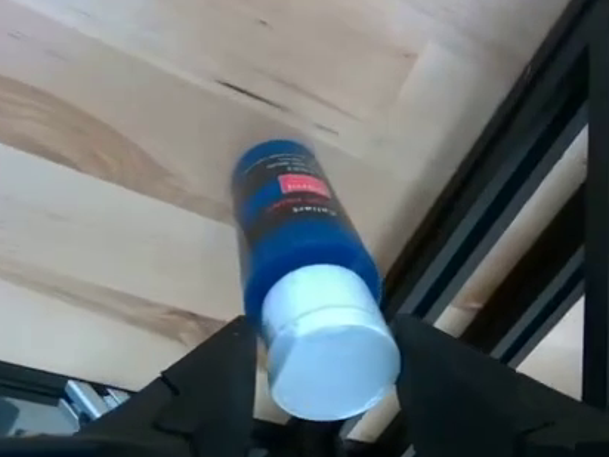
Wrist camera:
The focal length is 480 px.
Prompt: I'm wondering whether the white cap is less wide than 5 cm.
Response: yes

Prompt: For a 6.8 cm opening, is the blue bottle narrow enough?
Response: yes

